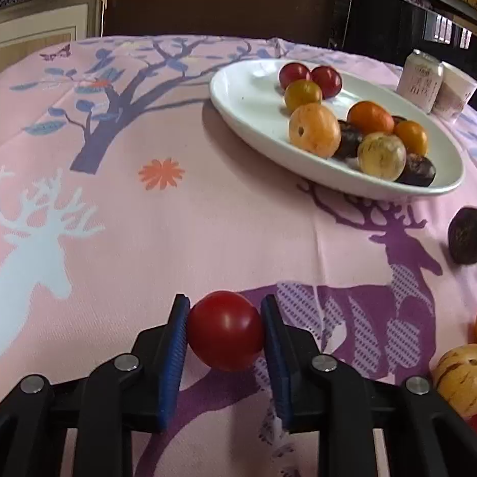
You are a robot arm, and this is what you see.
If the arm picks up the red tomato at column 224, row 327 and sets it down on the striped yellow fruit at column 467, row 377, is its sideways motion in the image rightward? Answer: yes
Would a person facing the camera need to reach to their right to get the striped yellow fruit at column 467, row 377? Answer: no
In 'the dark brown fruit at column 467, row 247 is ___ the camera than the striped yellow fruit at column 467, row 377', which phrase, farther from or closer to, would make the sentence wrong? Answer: closer to
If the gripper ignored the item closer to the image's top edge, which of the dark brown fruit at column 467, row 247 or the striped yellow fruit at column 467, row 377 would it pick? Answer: the striped yellow fruit
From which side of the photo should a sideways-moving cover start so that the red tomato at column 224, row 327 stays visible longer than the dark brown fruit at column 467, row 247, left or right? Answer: right
